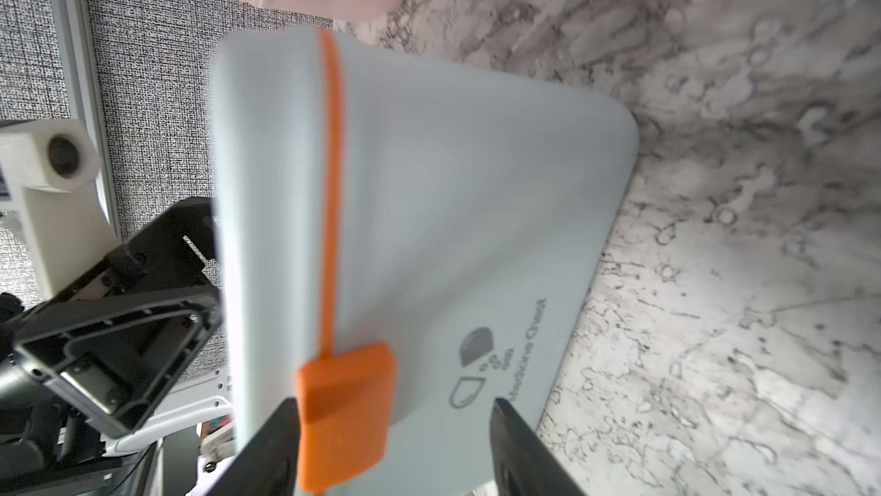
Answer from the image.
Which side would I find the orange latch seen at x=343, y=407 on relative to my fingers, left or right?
Left, no doubt.

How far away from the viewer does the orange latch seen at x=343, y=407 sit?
Estimated at 95 mm.

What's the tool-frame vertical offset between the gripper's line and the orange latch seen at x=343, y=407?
Approximately 4 mm up.

